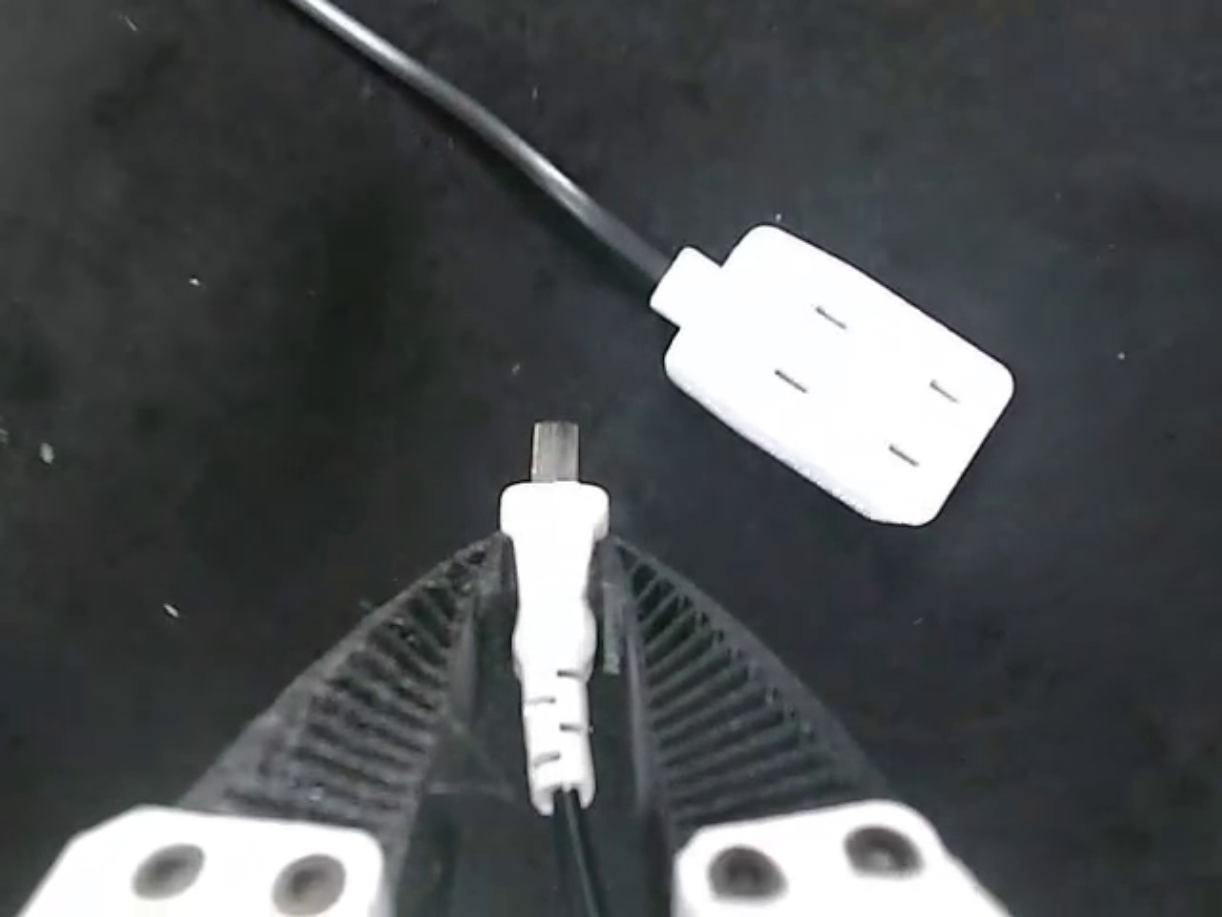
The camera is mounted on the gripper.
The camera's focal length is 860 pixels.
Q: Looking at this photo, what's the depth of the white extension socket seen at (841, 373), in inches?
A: 5.3 in
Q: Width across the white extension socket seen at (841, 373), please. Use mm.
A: 31 mm
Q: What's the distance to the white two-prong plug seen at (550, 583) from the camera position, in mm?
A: 124 mm
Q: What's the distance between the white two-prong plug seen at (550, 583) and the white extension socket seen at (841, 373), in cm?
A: 5.5 cm
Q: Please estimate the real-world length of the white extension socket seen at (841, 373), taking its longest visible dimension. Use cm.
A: 5.7 cm
